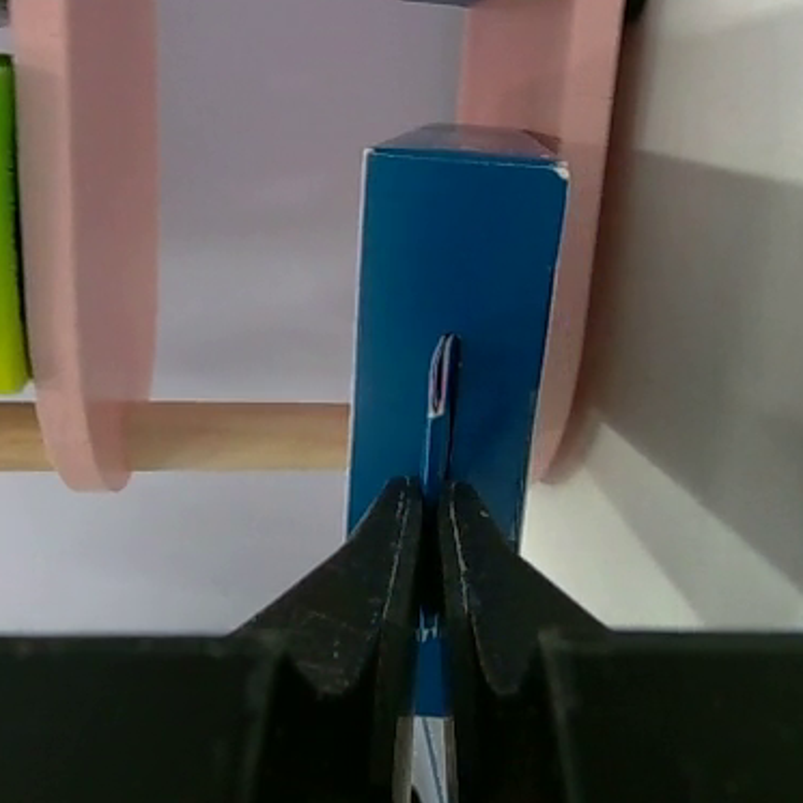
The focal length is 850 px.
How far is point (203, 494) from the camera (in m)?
0.62
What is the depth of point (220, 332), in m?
0.58
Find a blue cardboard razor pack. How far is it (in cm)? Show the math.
Position in the image: (463, 199)
Endpoints: (357, 322), (546, 339)
Size in pixels = √((546 − 357)² + (339 − 322)²) = 190 px
Physical size ≈ 3.2 cm
Depth = focal length × physical size / size in pixels = 850 × 3.2 / 190 = 14.3 cm
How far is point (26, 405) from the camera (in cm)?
35.3
